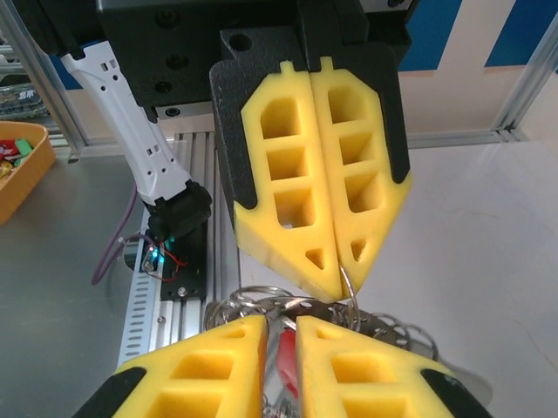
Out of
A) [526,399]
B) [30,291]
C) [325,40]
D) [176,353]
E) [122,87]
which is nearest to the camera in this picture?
[176,353]

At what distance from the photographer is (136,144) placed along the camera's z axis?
416 millimetres

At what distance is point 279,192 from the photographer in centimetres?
8.9

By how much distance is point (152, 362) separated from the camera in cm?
6.6

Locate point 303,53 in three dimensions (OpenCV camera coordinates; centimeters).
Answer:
(0.7, -4.2, 9.2)

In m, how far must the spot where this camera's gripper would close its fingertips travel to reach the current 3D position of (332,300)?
0.016

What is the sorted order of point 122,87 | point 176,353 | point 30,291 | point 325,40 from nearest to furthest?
point 176,353, point 325,40, point 122,87, point 30,291

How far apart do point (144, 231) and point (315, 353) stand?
590 millimetres

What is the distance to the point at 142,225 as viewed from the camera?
61.6 cm

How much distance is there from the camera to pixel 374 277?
1.809ft

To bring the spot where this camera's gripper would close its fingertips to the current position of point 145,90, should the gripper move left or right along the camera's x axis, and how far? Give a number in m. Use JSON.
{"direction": "left", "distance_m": 0.046}

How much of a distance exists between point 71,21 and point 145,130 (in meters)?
0.128

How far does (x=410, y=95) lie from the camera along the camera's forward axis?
0.775 meters

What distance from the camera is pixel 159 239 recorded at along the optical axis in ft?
1.618

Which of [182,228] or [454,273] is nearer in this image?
[182,228]

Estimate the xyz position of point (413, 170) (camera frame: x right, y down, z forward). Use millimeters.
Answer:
(285, -81, 714)

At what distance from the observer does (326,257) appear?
0.090m

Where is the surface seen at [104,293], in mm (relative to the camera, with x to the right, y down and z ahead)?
(-270, 131, 531)

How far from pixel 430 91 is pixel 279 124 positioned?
2.627 feet

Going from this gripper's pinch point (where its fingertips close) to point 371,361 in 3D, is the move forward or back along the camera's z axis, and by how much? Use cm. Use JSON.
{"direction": "back", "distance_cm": 2.3}

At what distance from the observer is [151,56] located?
10.1 cm

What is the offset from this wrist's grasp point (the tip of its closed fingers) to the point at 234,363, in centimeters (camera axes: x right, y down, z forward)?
(-1.0, -0.3, -2.7)

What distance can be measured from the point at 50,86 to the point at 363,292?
679mm

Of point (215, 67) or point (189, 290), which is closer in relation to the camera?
point (215, 67)

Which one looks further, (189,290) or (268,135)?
(189,290)

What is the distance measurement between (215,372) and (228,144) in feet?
0.174

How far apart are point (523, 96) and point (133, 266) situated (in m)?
0.915
